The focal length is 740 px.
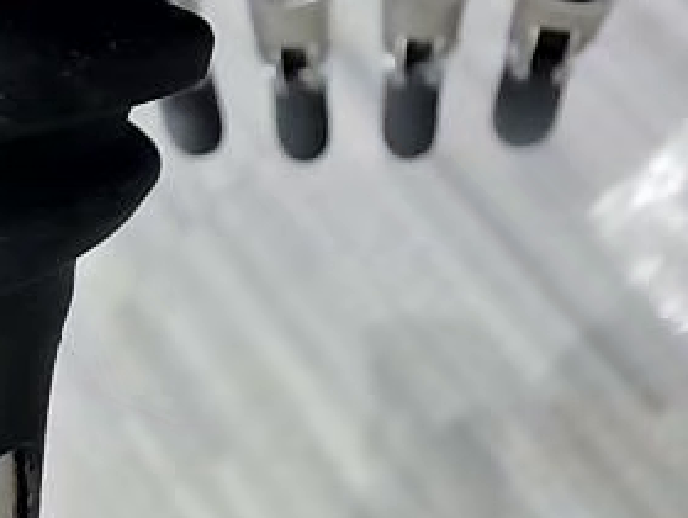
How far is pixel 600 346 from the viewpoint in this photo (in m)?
0.559

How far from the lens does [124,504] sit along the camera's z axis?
0.744 meters

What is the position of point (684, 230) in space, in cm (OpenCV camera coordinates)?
(24.0, -1.9, 53.3)

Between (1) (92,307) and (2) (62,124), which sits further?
(1) (92,307)

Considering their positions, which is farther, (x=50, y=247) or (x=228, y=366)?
(x=228, y=366)

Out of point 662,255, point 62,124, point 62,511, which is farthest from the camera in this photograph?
point 62,511

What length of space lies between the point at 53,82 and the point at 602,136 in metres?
0.544

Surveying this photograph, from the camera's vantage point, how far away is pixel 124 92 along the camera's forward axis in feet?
0.197

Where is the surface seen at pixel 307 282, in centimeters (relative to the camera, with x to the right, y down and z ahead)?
(-3.1, 2.2, 64.3)

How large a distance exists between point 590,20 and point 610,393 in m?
0.461

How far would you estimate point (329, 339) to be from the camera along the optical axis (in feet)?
2.101

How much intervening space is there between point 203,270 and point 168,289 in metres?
0.043

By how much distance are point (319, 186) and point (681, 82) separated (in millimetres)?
284

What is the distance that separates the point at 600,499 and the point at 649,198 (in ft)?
0.741

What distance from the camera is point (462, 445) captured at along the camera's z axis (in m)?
0.605

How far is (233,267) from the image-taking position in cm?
66.9

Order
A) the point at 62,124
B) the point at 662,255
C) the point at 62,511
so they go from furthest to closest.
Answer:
the point at 62,511 → the point at 662,255 → the point at 62,124

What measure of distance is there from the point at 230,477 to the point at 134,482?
11.3cm

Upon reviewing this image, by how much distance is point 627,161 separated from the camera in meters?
0.543

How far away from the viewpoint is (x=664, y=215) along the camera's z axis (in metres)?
0.536

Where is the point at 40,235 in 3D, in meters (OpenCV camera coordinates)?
(-0.024, -0.002, 0.057)

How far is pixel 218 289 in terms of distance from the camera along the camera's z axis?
0.678m

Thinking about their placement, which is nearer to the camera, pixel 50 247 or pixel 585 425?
pixel 50 247
